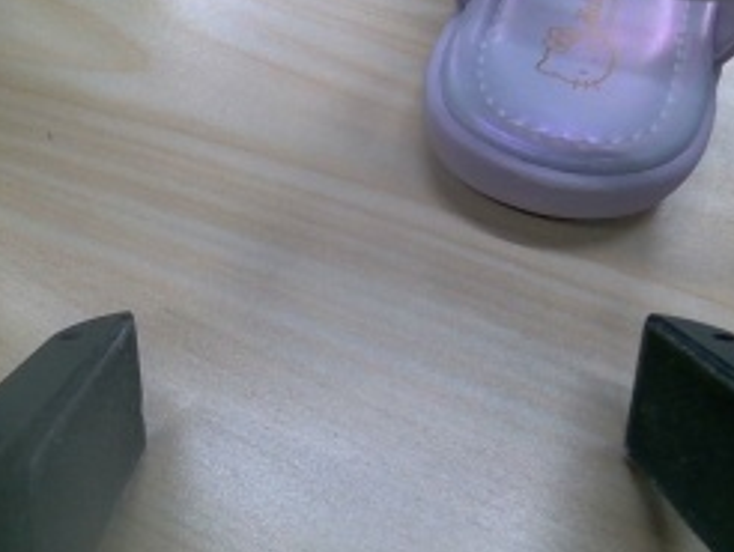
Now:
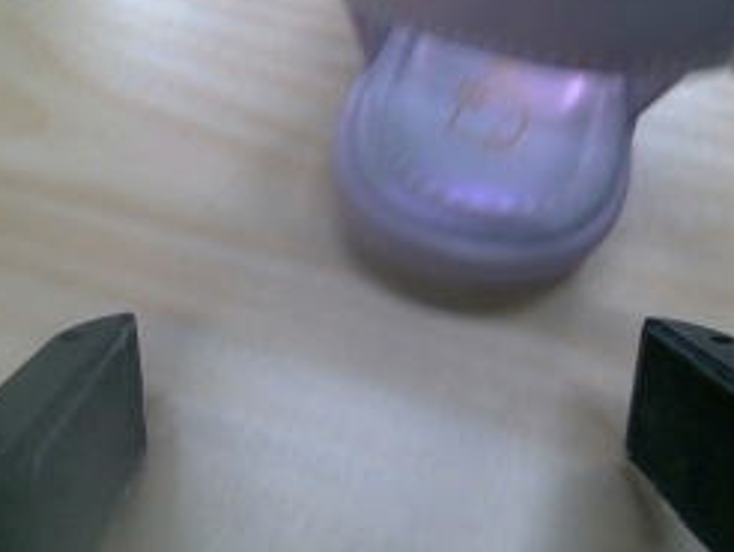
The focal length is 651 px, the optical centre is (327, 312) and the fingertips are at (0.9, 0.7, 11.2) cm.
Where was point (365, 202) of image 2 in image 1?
[454, 133]
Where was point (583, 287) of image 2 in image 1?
[658, 229]
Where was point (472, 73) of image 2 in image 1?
[561, 18]
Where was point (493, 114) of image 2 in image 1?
[580, 58]
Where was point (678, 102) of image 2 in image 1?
out of view
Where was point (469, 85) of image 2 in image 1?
[557, 32]
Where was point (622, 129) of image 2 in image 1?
[708, 73]
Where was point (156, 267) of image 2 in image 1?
[249, 194]
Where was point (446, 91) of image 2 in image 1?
[535, 34]
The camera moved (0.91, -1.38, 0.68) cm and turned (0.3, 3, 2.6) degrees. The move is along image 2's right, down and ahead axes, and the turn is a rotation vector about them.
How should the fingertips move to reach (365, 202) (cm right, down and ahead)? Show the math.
In image 1: (454, 133)
Lens distortion: small
With the camera's turn undone = (454, 133) rotated by (-0.3, -3, -2.6) degrees = (411, 133)
Disparity in y = 133 - 202 = -69 px
Pixels from centre = 133 - 312 = -179 px
Depth = (focal length · move down - pixels from centre · move ahead) / disparity = (651 · (-1.38) - (-179) · 0.68) / (-69) = (-898.38 - (-121.72)) / (-69) = -776.66 / (-69) = 11.3 cm
Right of the camera = (x - centre x) · depth / focal length = (365 - 327) · 11.3 / 651 = 0.7 cm
Down from the camera = (y - centre y) · depth / focal length = (202 - 312) · 11.3 / 651 = -1.9 cm
From the fingertips = (right, down, depth) - fingertips = (0.7, -1.9, 11.3) - (0.9, 0.7, 11.2) = (-0.2, -2.6, 0.1) cm
Is that point where the fingertips would close? no
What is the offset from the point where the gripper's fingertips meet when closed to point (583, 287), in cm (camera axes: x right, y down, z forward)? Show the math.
In image 1: (658, 229)
Lens distortion: small
With the camera's turn undone = (658, 229) rotated by (-0.3, -3, -2.6) degrees = (612, 221)
Disparity in y = 221 - 287 = -66 px
Pixels from centre = 221 - 312 = -91 px
Depth = (focal length · move down - pixels from centre · move ahead) / disparity = (651 · (-1.38) - (-91) · 0.68) / (-66) = (-898.38 - (-61.88)) / (-66) = -836.5 / (-66) = 12.7 cm
Right of the camera = (x - centre x) · depth / focal length = (583 - 327) · 12.7 / 651 = 5.0 cm
Down from the camera = (y - centre y) · depth / focal length = (287 - 312) · 12.7 / 651 = -0.5 cm
From the fingertips = (right, down, depth) - fingertips = (5.0, -0.5, 12.7) - (0.9, 0.7, 11.2) = (4.1, -1.2, 1.5) cm
Is that point where the fingertips would close? no
